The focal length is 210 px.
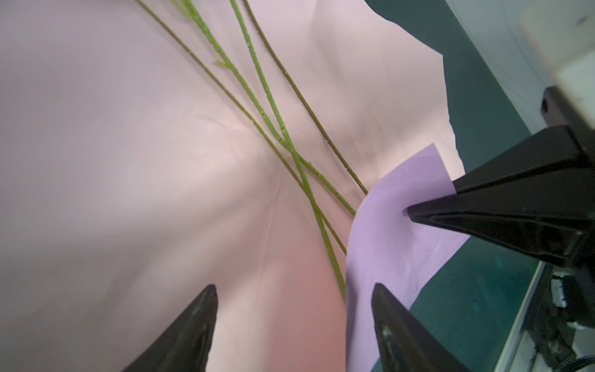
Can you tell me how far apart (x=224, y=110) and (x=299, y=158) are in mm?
80

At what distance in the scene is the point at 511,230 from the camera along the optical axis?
115 millimetres

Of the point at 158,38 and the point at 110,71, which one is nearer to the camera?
the point at 110,71

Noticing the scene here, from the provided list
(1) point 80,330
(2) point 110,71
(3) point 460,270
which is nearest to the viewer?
(1) point 80,330

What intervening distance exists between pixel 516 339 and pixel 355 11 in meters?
0.465

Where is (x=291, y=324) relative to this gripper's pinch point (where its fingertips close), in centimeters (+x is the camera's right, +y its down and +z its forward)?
(-0.3, 5.6, 7.1)

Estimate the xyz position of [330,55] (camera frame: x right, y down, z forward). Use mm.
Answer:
(42, -147, 262)

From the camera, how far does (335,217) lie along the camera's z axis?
0.205m

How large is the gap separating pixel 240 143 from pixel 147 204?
0.083 m

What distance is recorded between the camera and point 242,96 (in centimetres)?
19.9

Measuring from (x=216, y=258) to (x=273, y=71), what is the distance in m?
0.180

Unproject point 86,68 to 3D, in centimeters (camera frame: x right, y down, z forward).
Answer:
(-15.8, -7.9, 15.6)

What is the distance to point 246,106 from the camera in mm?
198

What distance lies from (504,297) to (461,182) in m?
0.263

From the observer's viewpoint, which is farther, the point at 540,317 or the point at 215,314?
the point at 540,317

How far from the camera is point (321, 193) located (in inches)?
8.10

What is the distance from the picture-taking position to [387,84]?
0.293 meters

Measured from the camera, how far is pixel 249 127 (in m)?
0.194

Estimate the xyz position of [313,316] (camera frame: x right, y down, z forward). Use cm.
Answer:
(1.4, 10.5, 17.3)

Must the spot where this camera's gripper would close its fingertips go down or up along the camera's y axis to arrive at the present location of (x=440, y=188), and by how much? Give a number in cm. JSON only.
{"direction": "up", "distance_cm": 4.6}

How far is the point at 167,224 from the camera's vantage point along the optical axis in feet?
0.492

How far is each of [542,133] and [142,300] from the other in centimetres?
25.2

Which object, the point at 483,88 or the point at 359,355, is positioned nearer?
the point at 359,355

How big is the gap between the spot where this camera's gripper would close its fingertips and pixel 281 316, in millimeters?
85

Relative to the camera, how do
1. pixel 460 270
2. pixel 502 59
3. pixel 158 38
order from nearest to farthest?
1. pixel 158 38
2. pixel 460 270
3. pixel 502 59

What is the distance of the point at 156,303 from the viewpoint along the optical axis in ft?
0.447

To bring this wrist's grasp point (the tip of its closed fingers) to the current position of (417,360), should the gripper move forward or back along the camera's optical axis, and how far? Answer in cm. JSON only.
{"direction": "back", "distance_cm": 3.0}
